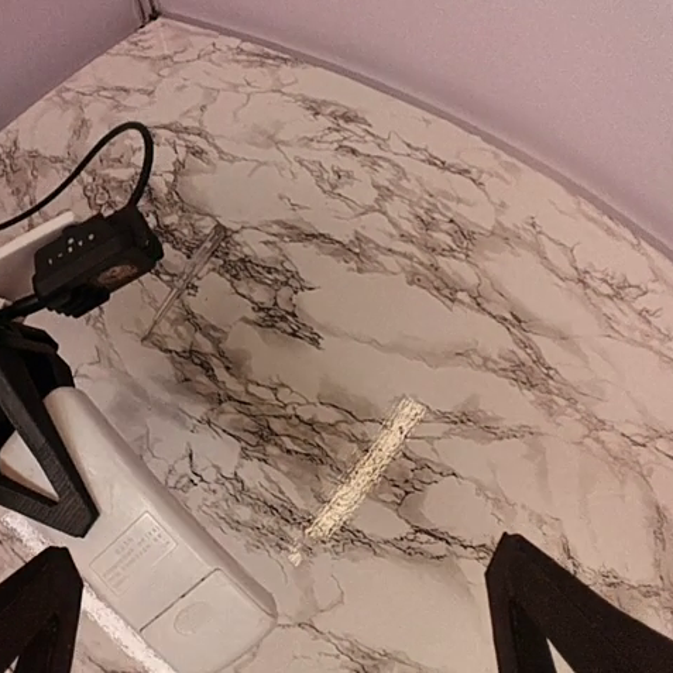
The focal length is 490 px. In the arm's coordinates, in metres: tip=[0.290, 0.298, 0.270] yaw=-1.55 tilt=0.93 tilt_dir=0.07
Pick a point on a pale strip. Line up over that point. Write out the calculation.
Pale strip: at (364, 469)
Where the gripper would land: (301, 562)
Gap right in the image ≈ 0.049 m
Gap up in the image ≈ 0.069 m
Image right, in the arm's axes = (cos(yaw), sin(yaw)) = (cos(-1.55), sin(-1.55)) = (0.021, -1.000)
Image up, in the arm's axes = (-sin(yaw), cos(yaw)) = (1.000, 0.021)
Move = gap right × image right + gap up × image up = 0.049 × (0.021, -1.000) + 0.069 × (1.000, 0.021) = (0.070, -0.048) m
Goal = tip + move = (0.290, 0.298) + (0.070, -0.048) = (0.360, 0.250) m
Length of the move = √(0.070² + (-0.048)²) = 0.085 m
Lined up before the move (within 0.02 m)? 0.085 ≥ 0.02, so no
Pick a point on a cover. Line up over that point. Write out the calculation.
Cover: at (203, 617)
Where the gripper would land: (301, 562)
Gap right in the image ≈ -0.036 m
Gap up in the image ≈ -0.021 m
Image right, in the arm's axes = (cos(yaw), sin(yaw)) = (cos(-1.55), sin(-1.55)) = (0.021, -1.000)
Image up, in the arm's axes = (-sin(yaw), cos(yaw)) = (1.000, 0.021)
Move = gap right × image right + gap up × image up = -0.036 × (0.021, -1.000) + (-0.021) × (1.000, 0.021) = (-0.022, 0.036) m
Goal = tip + move = (0.290, 0.298) + (-0.022, 0.036) = (0.268, 0.334) m
Length of the move = √((-0.022)² + 0.036²) = 0.042 m
Lined up before the move (within 0.02 m)? 0.042 ≥ 0.02, so no
